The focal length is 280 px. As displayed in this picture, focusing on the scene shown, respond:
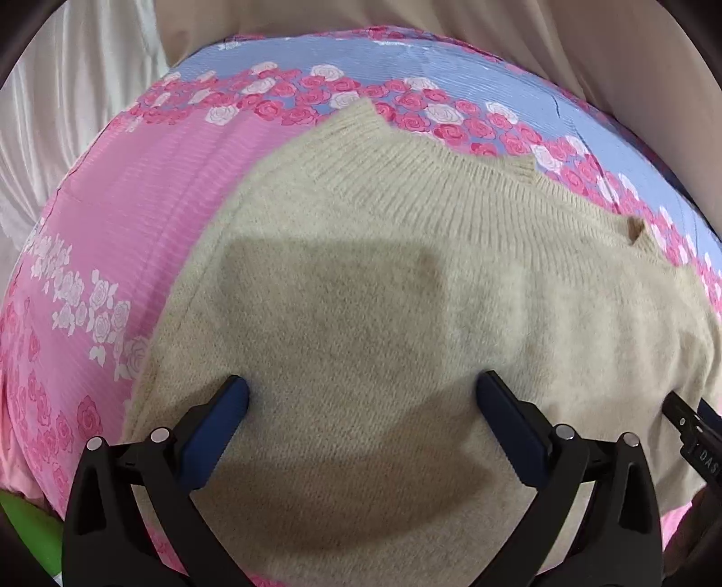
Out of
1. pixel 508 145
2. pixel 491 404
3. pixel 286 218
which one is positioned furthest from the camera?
pixel 508 145

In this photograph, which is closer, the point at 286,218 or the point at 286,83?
the point at 286,218

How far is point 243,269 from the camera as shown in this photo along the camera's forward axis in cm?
12.7

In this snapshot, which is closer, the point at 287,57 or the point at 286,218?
the point at 286,218

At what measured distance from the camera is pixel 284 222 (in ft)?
0.446

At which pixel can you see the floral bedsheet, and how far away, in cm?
(149, 190), 17.5 cm

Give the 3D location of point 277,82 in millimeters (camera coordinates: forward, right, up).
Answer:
(227, -85, 222)

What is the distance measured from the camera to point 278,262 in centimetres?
12.9

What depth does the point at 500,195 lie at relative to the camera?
0.149 metres

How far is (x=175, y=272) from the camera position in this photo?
0.484ft

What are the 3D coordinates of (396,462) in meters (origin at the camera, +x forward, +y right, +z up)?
(0.099, 0.016, -0.071)

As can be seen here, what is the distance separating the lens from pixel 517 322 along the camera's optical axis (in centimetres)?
12.0

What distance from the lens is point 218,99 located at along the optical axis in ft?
0.733

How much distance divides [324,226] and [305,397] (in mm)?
81

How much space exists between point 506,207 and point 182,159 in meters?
0.252

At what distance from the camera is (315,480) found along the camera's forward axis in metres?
0.096

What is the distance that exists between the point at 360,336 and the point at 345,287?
0.023 m

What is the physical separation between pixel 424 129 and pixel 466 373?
0.637 ft
